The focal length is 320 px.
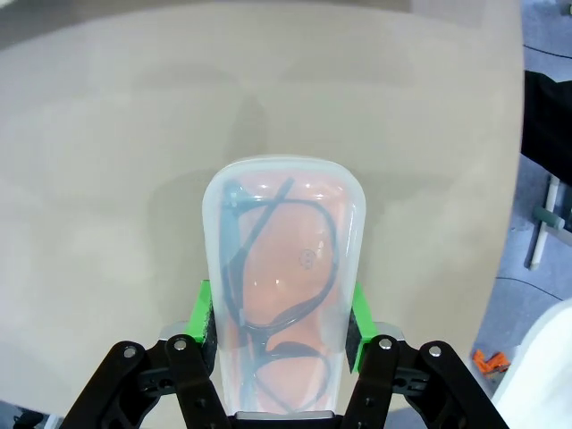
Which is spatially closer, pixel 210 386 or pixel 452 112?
pixel 210 386

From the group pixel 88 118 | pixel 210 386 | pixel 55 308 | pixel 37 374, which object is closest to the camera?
pixel 210 386

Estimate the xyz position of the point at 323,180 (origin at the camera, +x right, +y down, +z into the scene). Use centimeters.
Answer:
(1.3, -1.4, 11.3)

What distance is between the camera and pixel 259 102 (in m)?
0.159

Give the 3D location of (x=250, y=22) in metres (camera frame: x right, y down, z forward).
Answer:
(-0.018, -0.101, 0.142)

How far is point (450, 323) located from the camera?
0.764 feet

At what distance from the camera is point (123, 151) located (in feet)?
0.526

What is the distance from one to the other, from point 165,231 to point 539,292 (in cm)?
197.4

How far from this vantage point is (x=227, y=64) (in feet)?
0.491

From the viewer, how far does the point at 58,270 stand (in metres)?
0.182

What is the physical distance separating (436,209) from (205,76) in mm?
159

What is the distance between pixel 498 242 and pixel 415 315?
8.6 centimetres

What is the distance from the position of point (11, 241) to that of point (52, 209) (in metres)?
0.054

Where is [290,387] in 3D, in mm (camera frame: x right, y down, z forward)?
(2, 75, 133)

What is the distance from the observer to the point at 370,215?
0.189 metres

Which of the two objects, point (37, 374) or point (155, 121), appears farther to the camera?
point (37, 374)

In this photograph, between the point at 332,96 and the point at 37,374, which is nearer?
the point at 332,96

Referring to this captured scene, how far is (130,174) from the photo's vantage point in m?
0.166

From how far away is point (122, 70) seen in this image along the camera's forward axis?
143 millimetres

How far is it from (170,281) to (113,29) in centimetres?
15.4

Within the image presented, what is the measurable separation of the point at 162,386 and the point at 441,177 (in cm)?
18.5

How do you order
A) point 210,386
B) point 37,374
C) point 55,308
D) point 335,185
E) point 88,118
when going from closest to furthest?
point 210,386 < point 335,185 < point 88,118 < point 55,308 < point 37,374

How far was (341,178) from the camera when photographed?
0.113m
